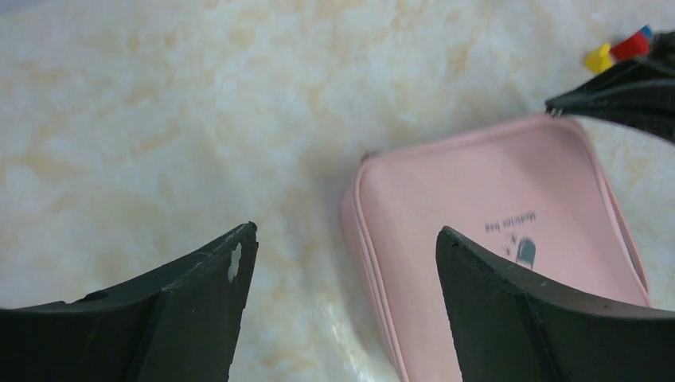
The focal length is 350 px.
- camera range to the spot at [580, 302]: 7.0 cm.
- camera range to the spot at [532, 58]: 46.1 cm.
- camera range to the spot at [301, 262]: 35.5 cm.
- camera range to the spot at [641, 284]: 31.7 cm.
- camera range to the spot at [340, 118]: 39.2 cm.
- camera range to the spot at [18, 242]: 31.1 cm.
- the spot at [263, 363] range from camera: 33.1 cm.
